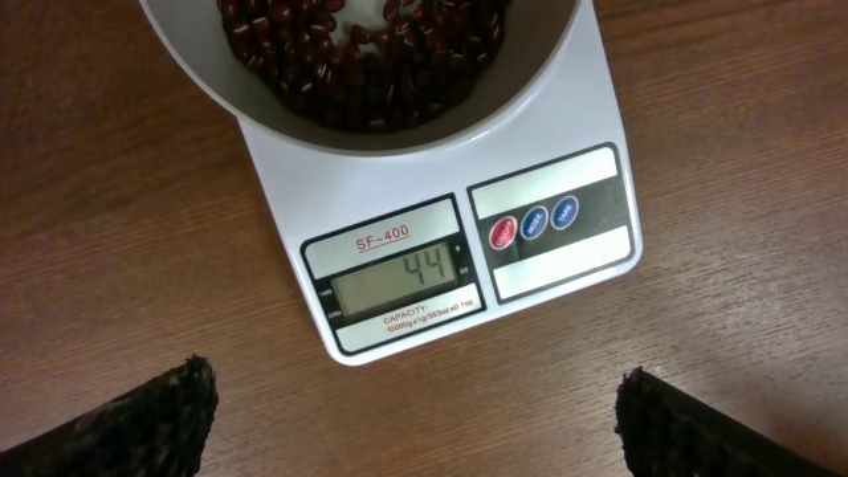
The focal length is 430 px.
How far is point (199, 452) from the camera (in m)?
0.090
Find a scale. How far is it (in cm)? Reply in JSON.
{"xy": [437, 243], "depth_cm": 18.6}
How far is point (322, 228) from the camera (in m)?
0.178
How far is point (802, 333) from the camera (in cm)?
22.9
